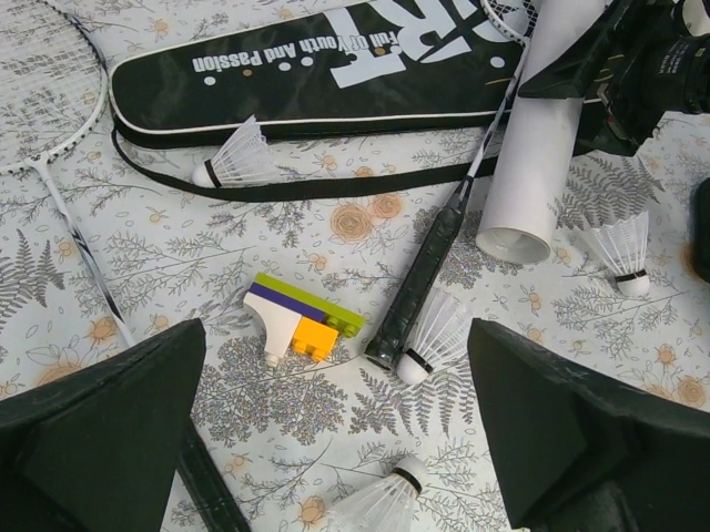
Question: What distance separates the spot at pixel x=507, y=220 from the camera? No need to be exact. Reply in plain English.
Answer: It's 41 cm away.

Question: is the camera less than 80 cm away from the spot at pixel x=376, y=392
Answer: Yes

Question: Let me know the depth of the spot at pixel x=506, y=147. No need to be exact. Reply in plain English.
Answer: I'd estimate 45 cm.

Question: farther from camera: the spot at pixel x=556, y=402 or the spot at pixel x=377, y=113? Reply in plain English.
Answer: The spot at pixel x=377, y=113 is further away.

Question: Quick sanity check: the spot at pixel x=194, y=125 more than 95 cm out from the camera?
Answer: No

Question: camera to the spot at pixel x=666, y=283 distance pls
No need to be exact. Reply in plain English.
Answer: Roughly 49 cm.

